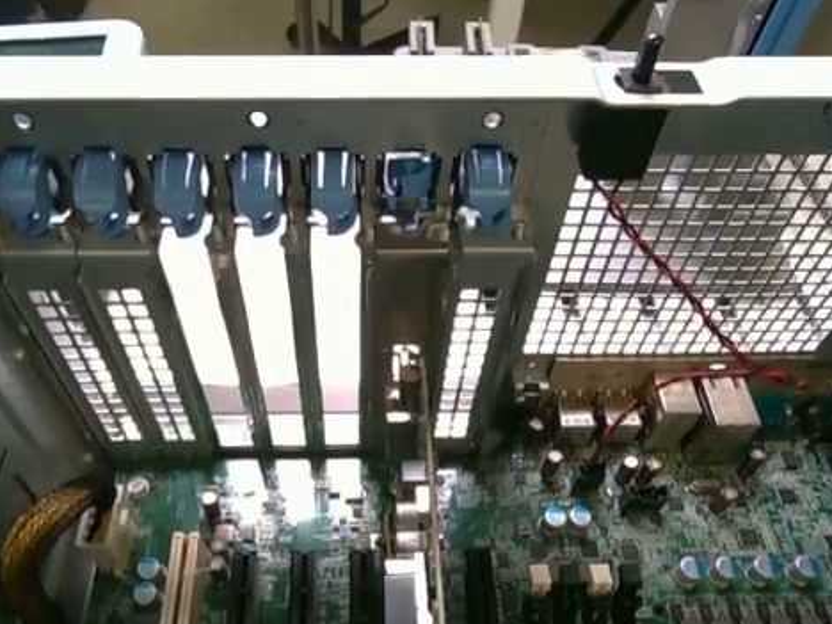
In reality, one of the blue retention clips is 0.5 inches wide.
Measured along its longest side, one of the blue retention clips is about 0.9 inches.
